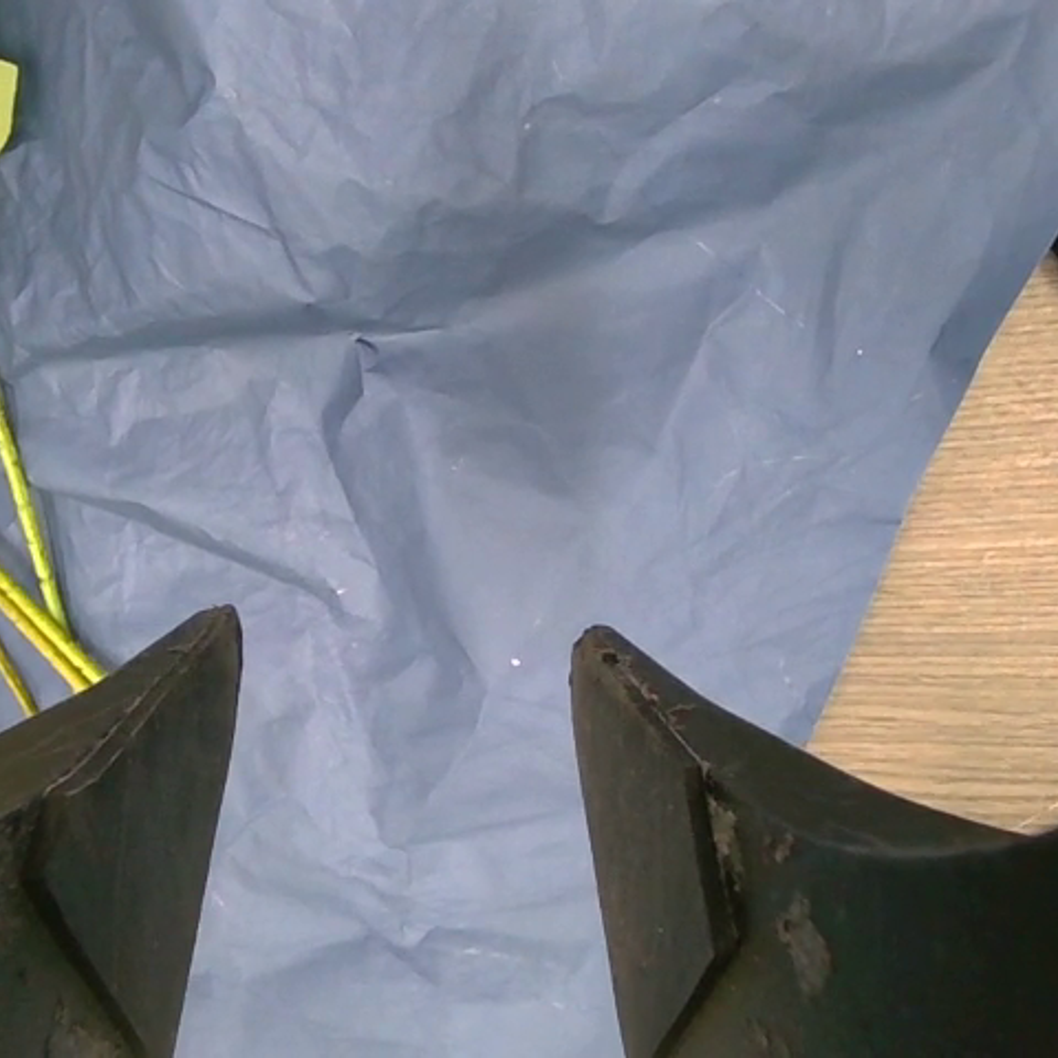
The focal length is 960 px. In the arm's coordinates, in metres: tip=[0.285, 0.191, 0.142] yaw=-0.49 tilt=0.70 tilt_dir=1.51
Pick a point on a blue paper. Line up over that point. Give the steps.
Blue paper: pixel (494, 303)
Spot straight below the gripper: (558, 484)
Offset right in the image: about -0.015 m
Offset up in the image: about 0.050 m
Image right, in the arm's axes = (cos(yaw), sin(yaw)) = (cos(-0.49), sin(-0.49)) = (0.882, -0.471)
Image up, in the arm's axes = (-sin(yaw), cos(yaw)) = (0.471, 0.882)
Move = offset right * image right + offset up * image up = -0.015 * (0.882, -0.471) + 0.050 * (0.471, 0.882) = (0.010, 0.051) m
Target = tip + move = (0.285, 0.191) + (0.010, 0.051) = (0.295, 0.242) m
Length of the move = sqrt(0.010^2 + 0.051^2) = 0.052 m
Already lined up (within 0.02 m)? 0.052 >= 0.02, so no
